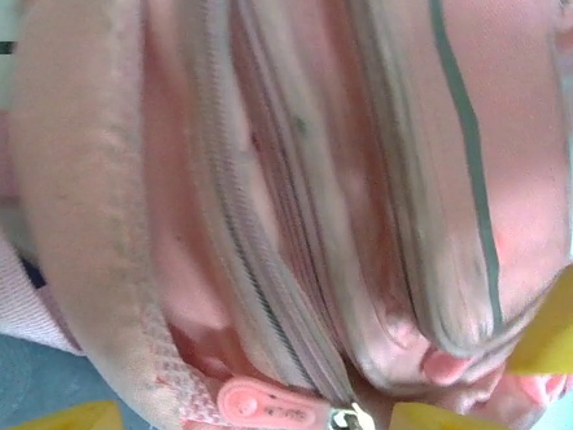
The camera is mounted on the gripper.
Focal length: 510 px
Sliding the zip slider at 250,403 over to the backpack at 298,166 would move it in the image in this vertical direction: up.
Left/right direction to push the grey-green strip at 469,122 to the zip slider: left.
To get to the spot where the grey-green strip at 469,122 is, the backpack at 298,166 should go, by the camera's axes, 7 centimetres to the right, 2 centimetres up and 4 centimetres forward.
